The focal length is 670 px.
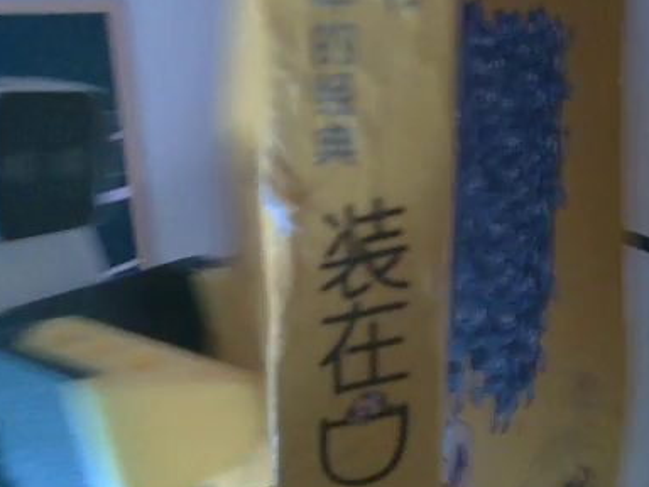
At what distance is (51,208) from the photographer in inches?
7.79

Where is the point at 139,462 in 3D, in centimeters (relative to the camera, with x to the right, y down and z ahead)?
(-3.7, 4.4, 13.1)

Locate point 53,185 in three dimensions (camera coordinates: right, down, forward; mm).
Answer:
(-79, -17, 196)

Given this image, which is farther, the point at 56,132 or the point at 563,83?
the point at 56,132

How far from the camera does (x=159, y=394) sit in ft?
0.43

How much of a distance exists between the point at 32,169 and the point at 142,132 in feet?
1.51

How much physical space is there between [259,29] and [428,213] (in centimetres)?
1.9

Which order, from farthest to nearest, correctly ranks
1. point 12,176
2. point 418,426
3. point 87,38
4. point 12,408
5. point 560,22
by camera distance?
point 87,38
point 12,176
point 12,408
point 560,22
point 418,426

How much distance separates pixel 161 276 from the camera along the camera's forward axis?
216mm

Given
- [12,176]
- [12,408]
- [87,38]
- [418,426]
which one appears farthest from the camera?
[87,38]

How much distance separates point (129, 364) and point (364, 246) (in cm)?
10.5

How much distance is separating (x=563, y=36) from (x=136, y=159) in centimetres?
57.1

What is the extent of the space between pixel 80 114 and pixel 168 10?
450mm

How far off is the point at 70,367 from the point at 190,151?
1.735 feet

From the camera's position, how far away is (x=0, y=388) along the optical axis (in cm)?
14.6

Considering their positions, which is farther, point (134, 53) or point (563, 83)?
point (134, 53)

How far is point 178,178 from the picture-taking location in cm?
65.5

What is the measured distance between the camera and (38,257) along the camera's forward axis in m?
0.20

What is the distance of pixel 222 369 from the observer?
0.14m

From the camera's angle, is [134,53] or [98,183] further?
[134,53]

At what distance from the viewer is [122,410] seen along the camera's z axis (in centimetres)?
13.0

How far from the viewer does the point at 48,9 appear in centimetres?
58.7

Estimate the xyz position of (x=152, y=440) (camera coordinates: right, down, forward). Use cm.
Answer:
(-3.4, 3.9, 13.2)
